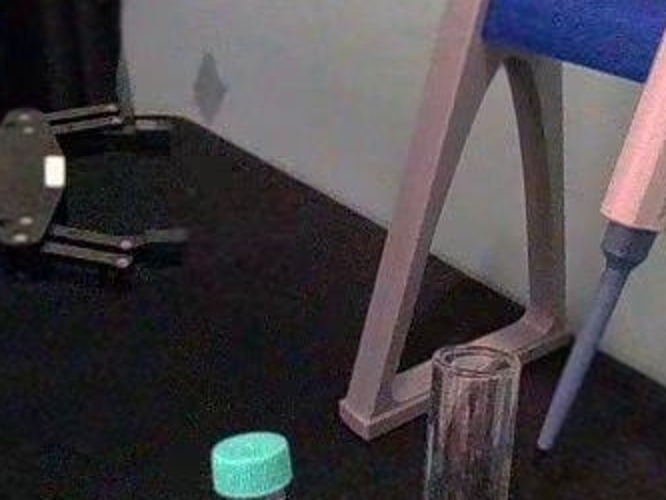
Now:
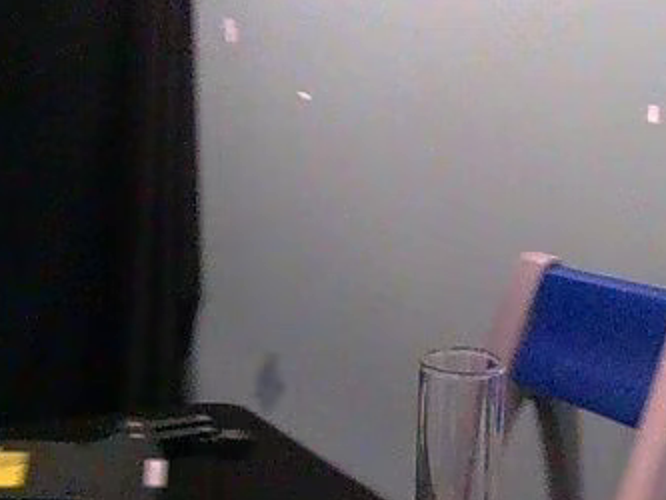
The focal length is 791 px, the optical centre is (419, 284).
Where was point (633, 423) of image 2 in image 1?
[639, 74]
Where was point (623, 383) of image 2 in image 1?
[625, 24]
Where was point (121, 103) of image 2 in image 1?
out of view
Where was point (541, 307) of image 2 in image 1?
out of view
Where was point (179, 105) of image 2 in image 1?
out of view
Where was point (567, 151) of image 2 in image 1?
out of view
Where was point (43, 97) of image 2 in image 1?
out of view
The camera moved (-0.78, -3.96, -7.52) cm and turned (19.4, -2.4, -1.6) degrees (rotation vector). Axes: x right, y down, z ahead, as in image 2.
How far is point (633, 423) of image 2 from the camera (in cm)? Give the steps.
Match in image 1: (639, 74)
Lens distortion: small
Corrected for the turn = (639, 74) rotated by (-19.4, 2.4, 1.6) degrees = (670, 352)
Shift in y = 352 - 423 = -71 px
Pixels from centre = 352 - 284 = 68 px
Depth = (focal length * move down - pixels from centre * move ahead) / shift = (791 * (-3.96) - 68 * (-7.52)) / (-71) = (-3132.36 - (-511.36)) / (-71) = -2621 / (-71) = 36.9 cm
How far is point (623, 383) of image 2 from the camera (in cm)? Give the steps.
Match in image 1: (625, 24)
Lens distortion: small
Corrected for the turn = (625, 24) rotated by (-19.4, 2.4, 1.6) degrees = (653, 305)
Shift in y = 305 - 383 = -78 px
Pixels from centre = 305 - 284 = 21 px
Depth = (focal length * move down - pixels from centre * move ahead) / shift = (791 * (-3.96) - 21 * (-7.52)) / (-78) = (-3132.36 - (-157.92)) / (-78) = -2974.44 / (-78) = 38.1 cm
